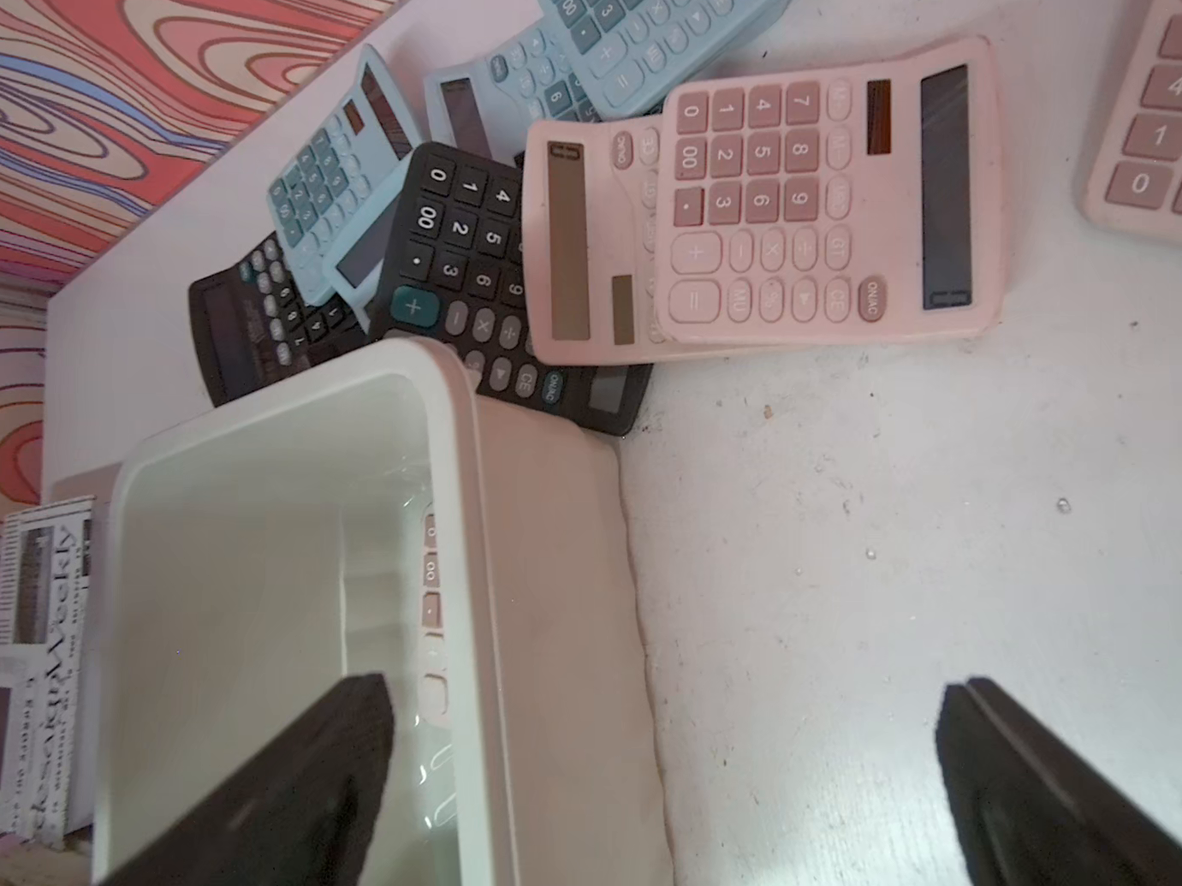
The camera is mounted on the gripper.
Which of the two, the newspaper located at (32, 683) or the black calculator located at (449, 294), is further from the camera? the newspaper
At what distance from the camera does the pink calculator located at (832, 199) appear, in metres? 0.255m
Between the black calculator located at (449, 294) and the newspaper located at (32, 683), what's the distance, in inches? 21.6in
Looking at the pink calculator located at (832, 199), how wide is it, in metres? 0.147m
